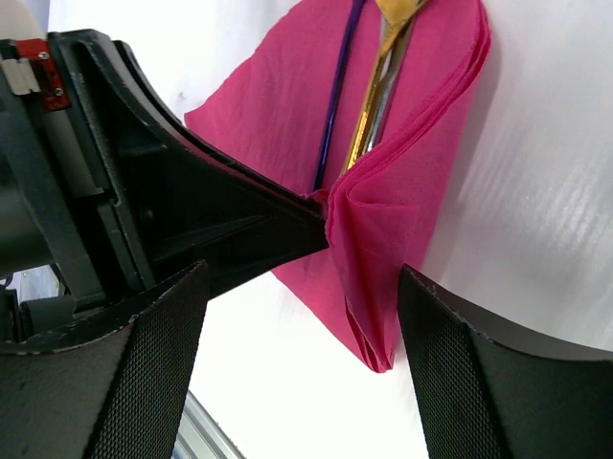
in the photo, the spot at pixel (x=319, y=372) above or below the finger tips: Below.
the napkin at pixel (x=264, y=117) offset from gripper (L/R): Left: 2.5 centimeters.
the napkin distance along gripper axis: 12.0 centimeters.
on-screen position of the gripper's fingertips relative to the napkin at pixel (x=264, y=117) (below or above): Below.
